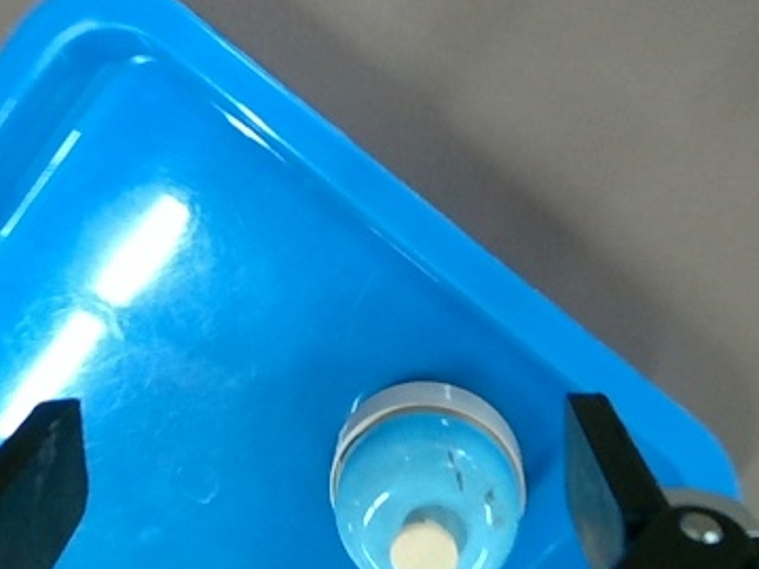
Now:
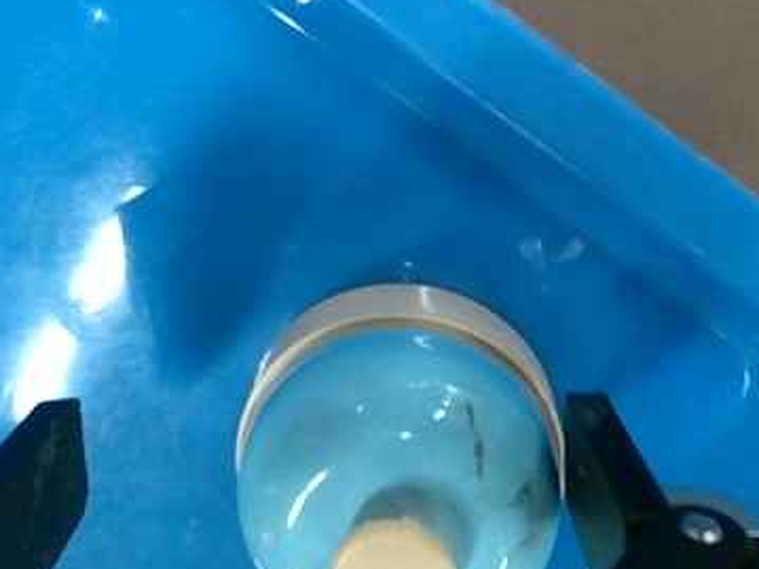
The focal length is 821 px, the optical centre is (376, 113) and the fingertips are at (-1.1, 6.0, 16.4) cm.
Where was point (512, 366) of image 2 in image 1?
[495, 437]
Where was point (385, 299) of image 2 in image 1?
[424, 392]
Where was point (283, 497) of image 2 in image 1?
[362, 507]
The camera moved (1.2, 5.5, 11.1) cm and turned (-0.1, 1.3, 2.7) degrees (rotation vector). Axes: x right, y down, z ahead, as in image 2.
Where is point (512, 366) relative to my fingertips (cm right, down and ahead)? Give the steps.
Match in image 1: (495, 437)
Lens distortion: small
Corrected for the turn = (495, 437) rotated by (0.1, -1.3, -2.7) degrees = (491, 429)
Disparity in y = 429 - 366 = 63 px
Pixels from centre = 429 - 113 = 316 px
Depth = (focal length * move down - pixels from centre * move ahead) / disparity = (821 * 5.5 - 316 * 11.1) / 63 = (4515.5 - 3507.6) / 63 = 1007.9 / 63 = 16.0 cm
Right of the camera = (x - centre x) * depth / focal length = (512 - 376) * 16.0 / 821 = 2.7 cm
Down from the camera = (y - centre y) * depth / focal length = (366 - 113) * 16.0 / 821 = 4.9 cm
From the fingertips = (right, down, depth) - fingertips = (2.7, 4.9, 16.0) - (-1.1, 6.0, 16.4) = (3.8, -1.1, -0.4) cm
Between the fingers? maybe
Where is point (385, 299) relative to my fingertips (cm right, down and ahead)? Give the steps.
Match in image 1: (424, 392)
Lens distortion: small
Corrected for the turn = (424, 392) rotated by (0.1, -1.3, -2.7) degrees = (418, 388)
Disparity in y = 388 - 299 = 89 px
Pixels from centre = 388 - 113 = 275 px
Depth = (focal length * move down - pixels from centre * move ahead) / disparity = (821 * 5.5 - 275 * 11.1) / 89 = (4515.5 - 3052.5) / 89 = 1463 / 89 = 16.4 cm
Right of the camera = (x - centre x) * depth / focal length = (385 - 376) * 16.4 / 821 = 0.2 cm
Down from the camera = (y - centre y) * depth / focal length = (299 - 113) * 16.4 / 821 = 3.7 cm
From the fingertips = (right, down, depth) - fingertips = (0.2, 3.7, 16.4) - (-1.1, 6.0, 16.4) = (1.3, -2.3, 0.0) cm
Between the fingers? no
